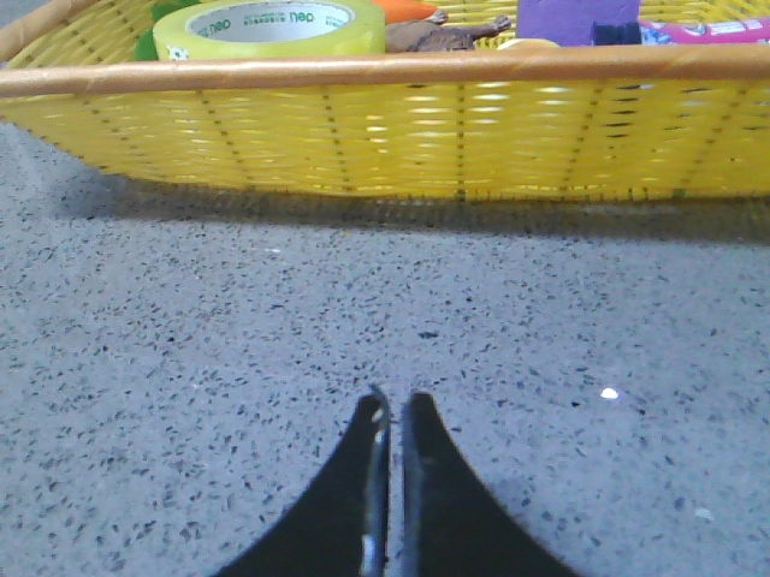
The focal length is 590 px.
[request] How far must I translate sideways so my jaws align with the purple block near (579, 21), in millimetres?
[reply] 101 millimetres right
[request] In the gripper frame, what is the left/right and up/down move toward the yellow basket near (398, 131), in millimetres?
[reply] 4 millimetres right, then 45 millimetres up
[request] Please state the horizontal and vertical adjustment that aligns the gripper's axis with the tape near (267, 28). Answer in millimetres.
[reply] 64 millimetres left, then 84 millimetres up
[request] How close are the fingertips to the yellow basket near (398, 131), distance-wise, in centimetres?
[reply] 12.6 centimetres
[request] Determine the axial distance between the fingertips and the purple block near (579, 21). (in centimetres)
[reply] 23.4 centimetres
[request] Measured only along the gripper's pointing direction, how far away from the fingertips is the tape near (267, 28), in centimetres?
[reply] 25.7 centimetres
